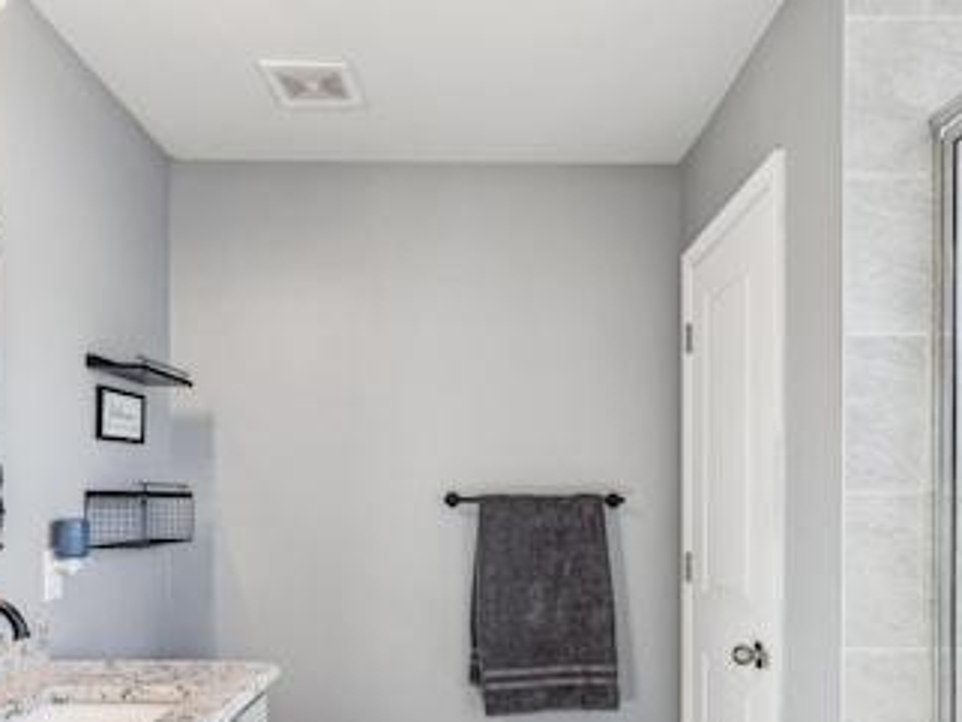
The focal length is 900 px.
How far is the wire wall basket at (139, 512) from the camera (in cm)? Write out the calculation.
Endpoints: (84, 516), (195, 514)
Real size ~ 32.2 cm
Size in pixels = sqrt((195 - 84)**2 + (516 - 514)**2) = 111 px
Depth = focal length * real size / size in pixels = 900 * 32.2 / 111 = 261.1 cm
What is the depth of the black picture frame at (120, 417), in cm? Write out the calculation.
Endpoints: (119, 387), (119, 443)
Real size ~ 15.8 cm
Size in pixels = 443 - 387 = 56 px
Depth = focal length * real size / size in pixels = 900 * 15.8 / 56 = 253.9 cm
